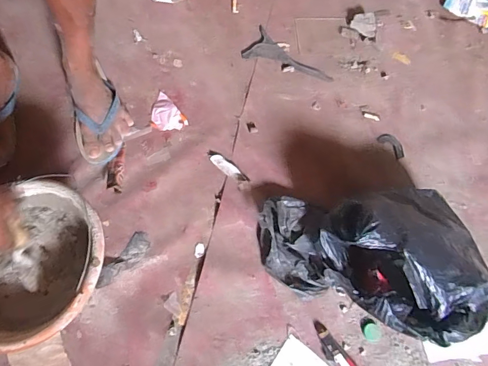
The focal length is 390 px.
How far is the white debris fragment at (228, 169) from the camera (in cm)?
83.5
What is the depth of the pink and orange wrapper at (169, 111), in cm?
87.7
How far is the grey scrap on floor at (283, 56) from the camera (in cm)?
92.7
